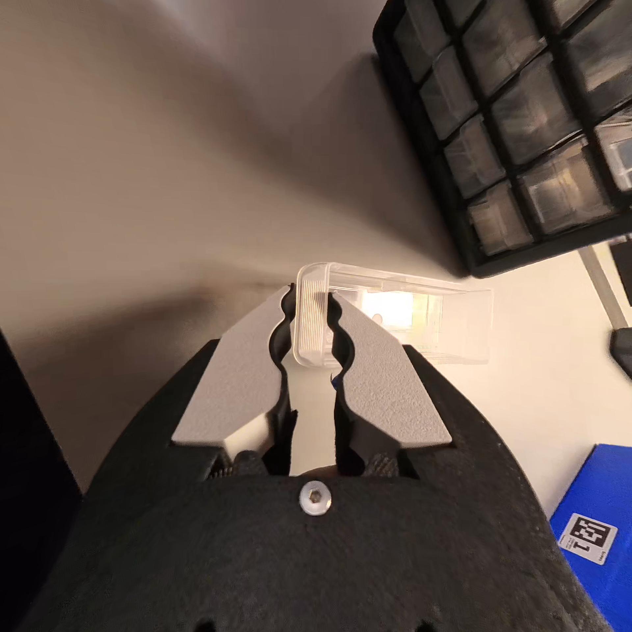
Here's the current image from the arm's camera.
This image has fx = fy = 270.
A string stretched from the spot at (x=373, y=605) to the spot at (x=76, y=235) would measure 0.196 meters.
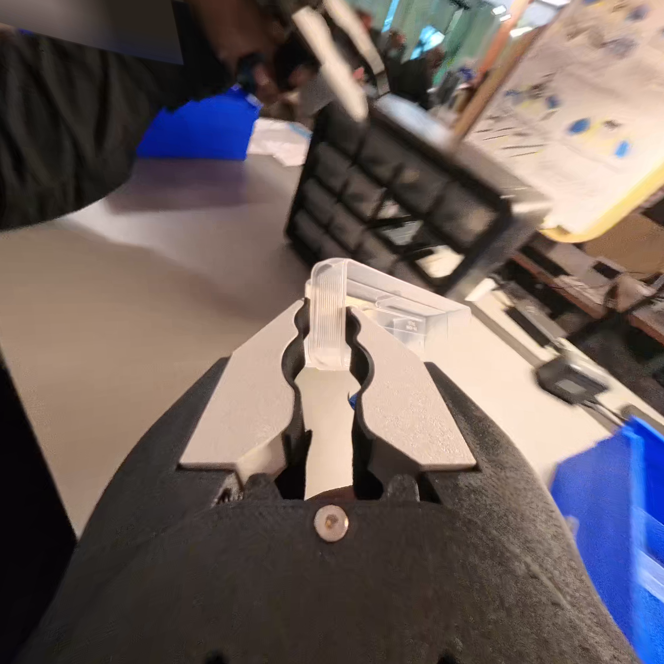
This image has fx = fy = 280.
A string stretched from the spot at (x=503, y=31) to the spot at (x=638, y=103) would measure 6.739 meters.
